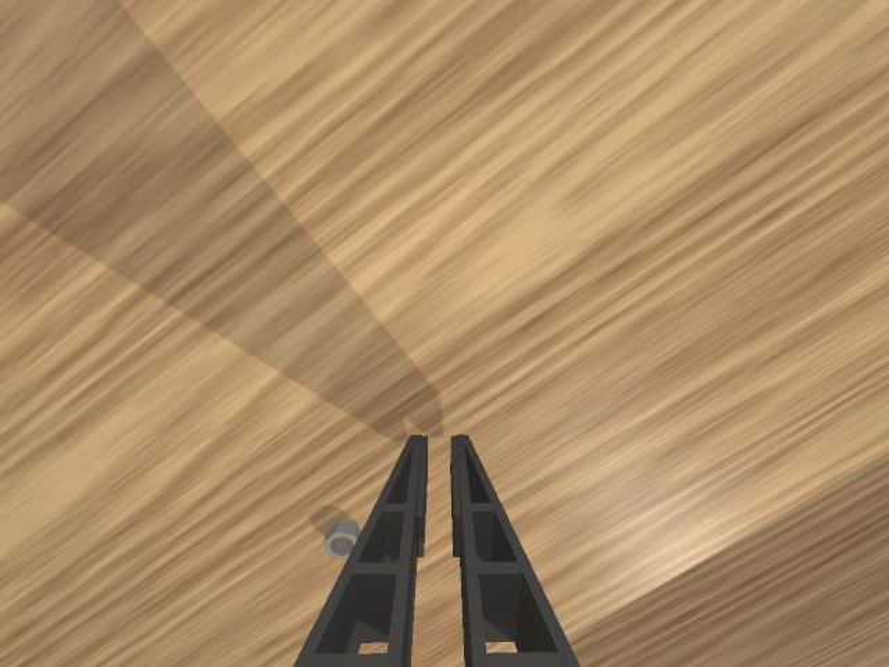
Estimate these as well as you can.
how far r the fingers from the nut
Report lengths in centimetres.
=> It measures 4.6 cm.
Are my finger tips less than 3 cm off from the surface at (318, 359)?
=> No
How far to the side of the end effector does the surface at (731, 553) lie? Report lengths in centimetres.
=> Approximately 10.3 cm right.
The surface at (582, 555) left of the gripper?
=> No
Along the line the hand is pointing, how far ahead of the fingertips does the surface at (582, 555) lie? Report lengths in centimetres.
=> Looks like 0.6 cm.
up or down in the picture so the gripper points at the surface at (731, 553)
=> Down, in the camera frame.
